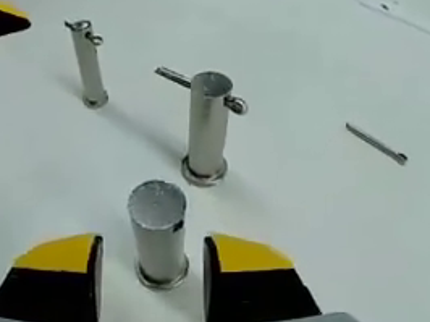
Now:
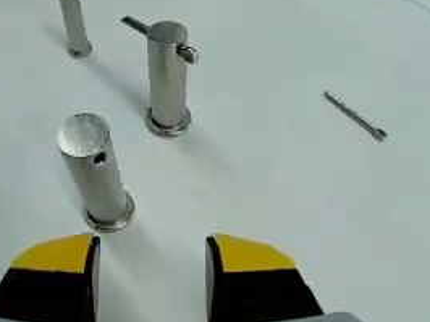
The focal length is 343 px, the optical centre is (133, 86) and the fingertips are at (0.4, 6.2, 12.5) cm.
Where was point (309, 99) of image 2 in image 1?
[331, 132]
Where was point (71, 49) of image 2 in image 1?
[87, 99]
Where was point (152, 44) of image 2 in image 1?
[197, 97]
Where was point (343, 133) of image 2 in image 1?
[367, 163]
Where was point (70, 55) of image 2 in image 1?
[85, 105]
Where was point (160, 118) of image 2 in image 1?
[198, 168]
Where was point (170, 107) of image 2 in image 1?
[209, 157]
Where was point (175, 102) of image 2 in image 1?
[214, 152]
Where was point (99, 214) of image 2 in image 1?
[154, 273]
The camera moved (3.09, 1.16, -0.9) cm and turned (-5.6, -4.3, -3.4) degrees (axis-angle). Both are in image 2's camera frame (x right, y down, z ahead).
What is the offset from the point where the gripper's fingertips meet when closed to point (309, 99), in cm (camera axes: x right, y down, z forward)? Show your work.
Same point in image 1: (331, 132)
Lens distortion: too large to triangulate
Estimated depth ~ 20.2 cm
Right of the camera ~ 11.4 cm
Down from the camera ~ 0.8 cm
Offset = (right, down, depth) - fingertips = (11.4, 0.8, 20.2) - (0.4, 6.2, 12.5) = (11.0, -5.4, 7.7) cm
Between the fingers? no
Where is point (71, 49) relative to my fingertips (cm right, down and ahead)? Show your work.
Same point in image 1: (87, 99)
Lens distortion: small
Corrected for the turn = (87, 99) rotated by (5.6, 4.3, 3.4) degrees = (113, 63)
Parallax in x = 113 - 71 = 42 px
Pixels from centre = 113 - 133 = -20 px
Depth = (focal length * move right - pixels from centre * move ahead) / parallax = (343 * 3.09 - (-20) * (-0.9)) / 42 = (1059.87 - 18) / 42 = 1041.87 / 42 = 24.8 cm
Right of the camera = (x - centre x) * depth / focal length = (71 - 133) * 24.8 / 343 = -4.5 cm
Down from the camera = (y - centre y) * depth / focal length = (49 - 86) * 24.8 / 343 = -2.7 cm
Offset = (right, down, depth) - fingertips = (-4.5, -2.7, 24.8) - (0.4, 6.2, 12.5) = (-4.9, -8.9, 12.3) cm
Between the fingers? no
